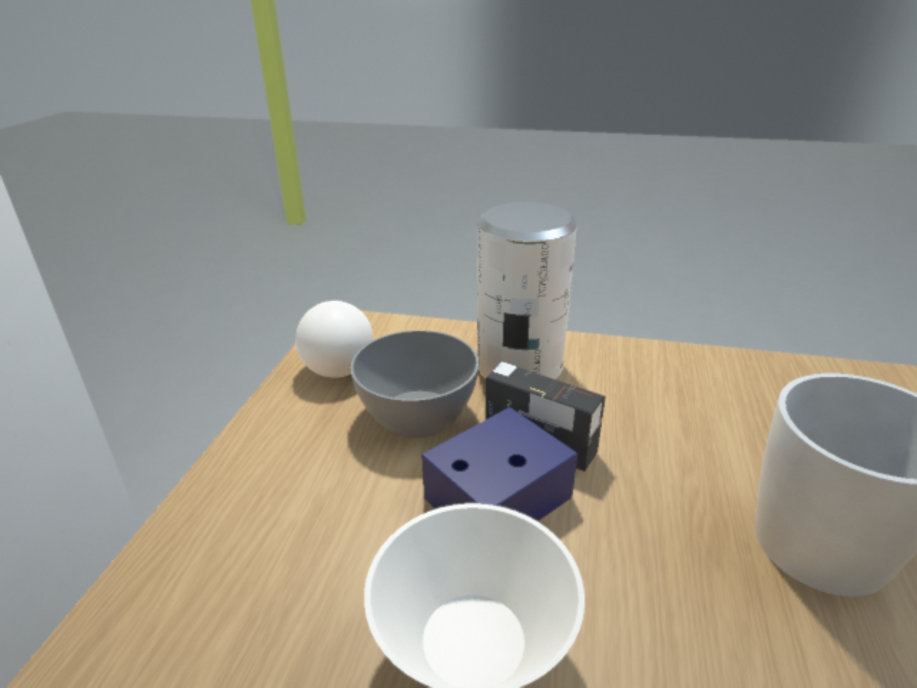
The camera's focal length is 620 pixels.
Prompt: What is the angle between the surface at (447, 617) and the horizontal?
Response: 0 degrees.

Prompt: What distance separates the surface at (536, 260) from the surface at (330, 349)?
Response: 16 cm.

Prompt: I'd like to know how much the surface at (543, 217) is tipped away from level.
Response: 0 degrees.

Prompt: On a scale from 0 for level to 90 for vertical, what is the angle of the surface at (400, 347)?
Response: 79 degrees.

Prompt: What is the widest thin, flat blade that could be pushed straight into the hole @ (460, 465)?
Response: 1 cm.

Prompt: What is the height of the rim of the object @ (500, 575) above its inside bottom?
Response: 4 cm.

